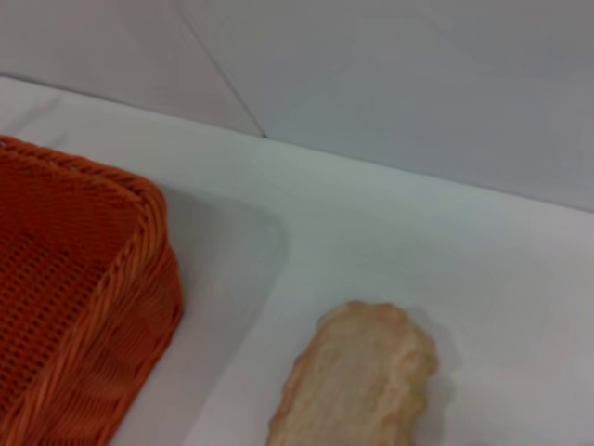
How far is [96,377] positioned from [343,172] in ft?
0.62

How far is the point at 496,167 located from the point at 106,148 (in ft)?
1.06

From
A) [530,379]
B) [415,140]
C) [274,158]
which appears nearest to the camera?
[530,379]

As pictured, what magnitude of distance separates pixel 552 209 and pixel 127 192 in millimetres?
225

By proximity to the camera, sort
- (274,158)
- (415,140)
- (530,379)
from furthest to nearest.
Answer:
(274,158) → (415,140) → (530,379)

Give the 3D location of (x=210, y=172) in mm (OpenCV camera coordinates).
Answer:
(-69, -38, 415)

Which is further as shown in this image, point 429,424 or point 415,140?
point 415,140

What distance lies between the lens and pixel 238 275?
1.163ft

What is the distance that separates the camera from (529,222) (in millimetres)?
302

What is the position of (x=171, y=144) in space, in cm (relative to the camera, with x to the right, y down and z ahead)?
(-10.5, -6.4, 45.0)

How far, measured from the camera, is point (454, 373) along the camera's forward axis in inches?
10.79

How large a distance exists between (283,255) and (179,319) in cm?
7.5

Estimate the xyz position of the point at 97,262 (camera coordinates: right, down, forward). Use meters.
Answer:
(-0.140, 0.026, 0.387)

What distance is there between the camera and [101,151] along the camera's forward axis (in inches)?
18.85

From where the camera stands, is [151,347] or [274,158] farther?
[274,158]

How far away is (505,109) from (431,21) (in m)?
0.06

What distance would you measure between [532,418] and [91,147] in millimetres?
399

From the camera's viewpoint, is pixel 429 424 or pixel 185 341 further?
pixel 185 341

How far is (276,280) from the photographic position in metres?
0.34

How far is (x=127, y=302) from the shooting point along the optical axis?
268 mm

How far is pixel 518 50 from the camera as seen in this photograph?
23.1 cm

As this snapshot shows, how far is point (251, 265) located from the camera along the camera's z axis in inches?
13.97

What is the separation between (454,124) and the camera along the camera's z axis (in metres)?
0.29
